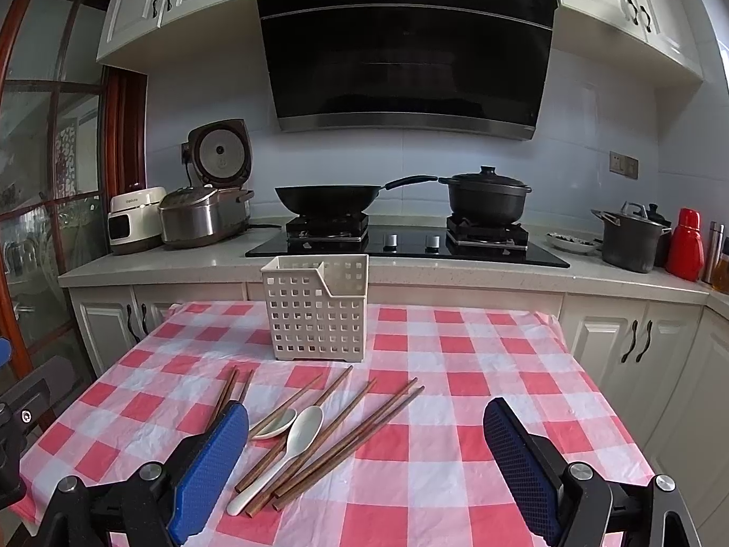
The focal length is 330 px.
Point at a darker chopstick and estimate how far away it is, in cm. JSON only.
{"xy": [383, 419], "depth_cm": 37.7}
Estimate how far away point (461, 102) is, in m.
0.884
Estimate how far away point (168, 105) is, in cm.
104.8
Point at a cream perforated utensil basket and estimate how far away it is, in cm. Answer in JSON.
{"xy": [315, 296], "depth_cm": 45.7}
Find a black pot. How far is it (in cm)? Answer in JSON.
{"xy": [483, 196], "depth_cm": 78.5}
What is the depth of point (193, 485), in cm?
7.0
